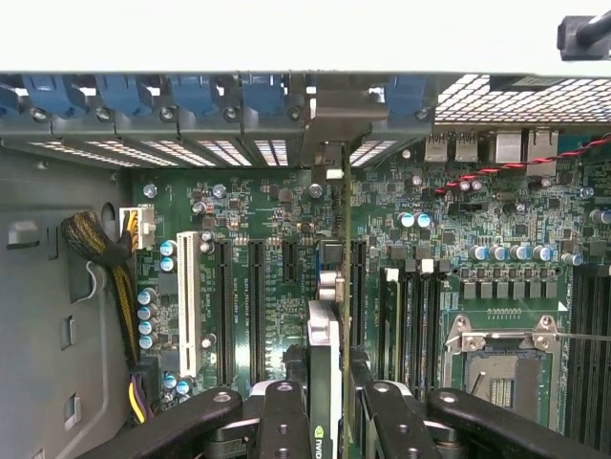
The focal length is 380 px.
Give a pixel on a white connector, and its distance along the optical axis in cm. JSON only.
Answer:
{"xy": [189, 302], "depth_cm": 22.2}

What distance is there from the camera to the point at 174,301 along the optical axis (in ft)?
0.765

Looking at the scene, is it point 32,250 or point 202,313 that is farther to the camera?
point 202,313

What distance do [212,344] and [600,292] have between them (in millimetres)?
249

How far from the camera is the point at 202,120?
121 mm

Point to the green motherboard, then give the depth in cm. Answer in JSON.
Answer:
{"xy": [268, 286], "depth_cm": 23.4}

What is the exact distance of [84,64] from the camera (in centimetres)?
7.8

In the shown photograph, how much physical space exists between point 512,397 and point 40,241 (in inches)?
11.00

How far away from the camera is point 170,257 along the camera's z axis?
22.5cm

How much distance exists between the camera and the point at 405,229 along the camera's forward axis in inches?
9.21

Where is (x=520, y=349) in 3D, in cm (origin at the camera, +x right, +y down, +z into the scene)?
(13.9, 7.4, 23.9)

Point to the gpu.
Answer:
(324,334)

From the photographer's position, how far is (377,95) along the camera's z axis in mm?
113

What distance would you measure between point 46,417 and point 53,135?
0.397 ft

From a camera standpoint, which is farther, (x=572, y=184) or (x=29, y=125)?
(x=572, y=184)

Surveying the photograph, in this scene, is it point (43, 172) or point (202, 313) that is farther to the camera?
point (202, 313)

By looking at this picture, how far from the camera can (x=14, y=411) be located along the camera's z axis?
14.2 cm

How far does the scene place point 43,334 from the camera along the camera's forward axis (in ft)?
0.520

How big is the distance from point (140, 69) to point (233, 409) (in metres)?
0.082

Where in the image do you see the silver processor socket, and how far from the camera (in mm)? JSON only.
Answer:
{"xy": [501, 368], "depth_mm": 239}

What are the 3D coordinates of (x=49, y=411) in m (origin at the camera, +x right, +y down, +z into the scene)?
(-0.111, 0.077, 0.162)
